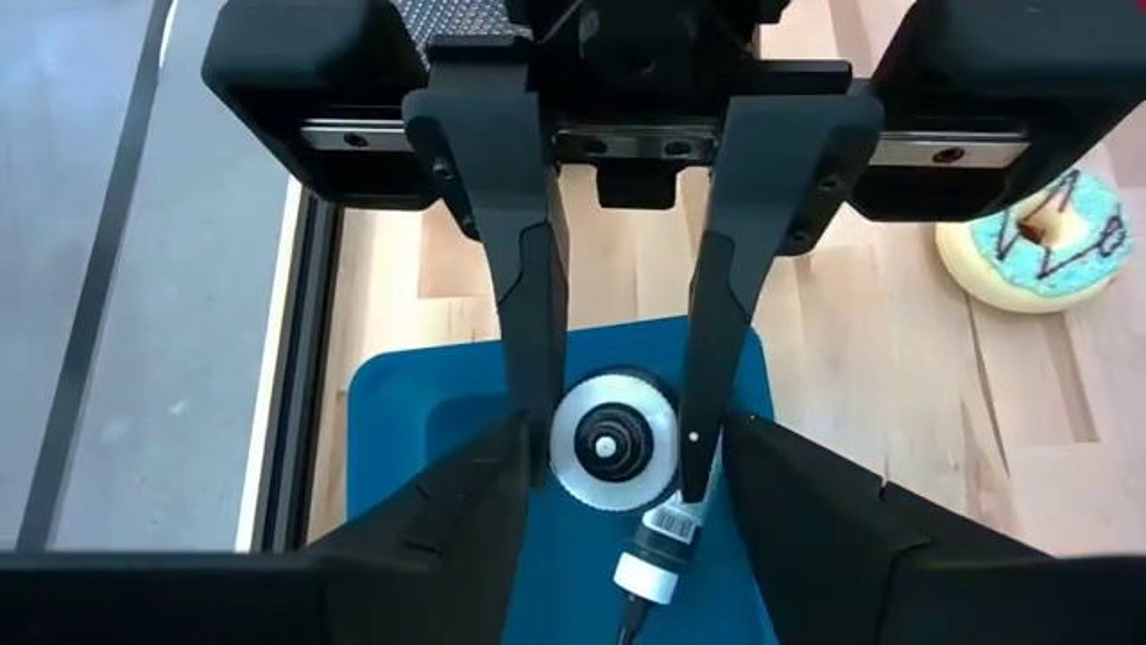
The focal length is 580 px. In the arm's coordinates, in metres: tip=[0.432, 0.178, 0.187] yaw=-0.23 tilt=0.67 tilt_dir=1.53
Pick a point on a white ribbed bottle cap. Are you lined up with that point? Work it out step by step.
White ribbed bottle cap: at (606, 445)
Where the gripper would land if lowered vertically: (633, 432)
Offset right in the image: about -0.006 m
Offset up in the image: about -0.002 m
Image right, in the arm's axes = (cos(yaw), sin(yaw)) = (cos(-0.23), sin(-0.23)) = (0.974, -0.228)
Image up, in the arm's axes = (-sin(yaw), cos(yaw)) = (0.228, 0.974)
Move = offset right * image right + offset up * image up = -0.006 * (0.974, -0.228) + (-0.002) * (0.228, 0.974) = (-0.006, -0.001) m
Target = tip + move = (0.432, 0.178) + (-0.006, -0.001) = (0.426, 0.177) m
Distance to move = sqrt((-0.006)^2 + (-0.001)^2) = 0.006 m
Lined up (within 0.02 m)? 0.006 < 0.02, so yes
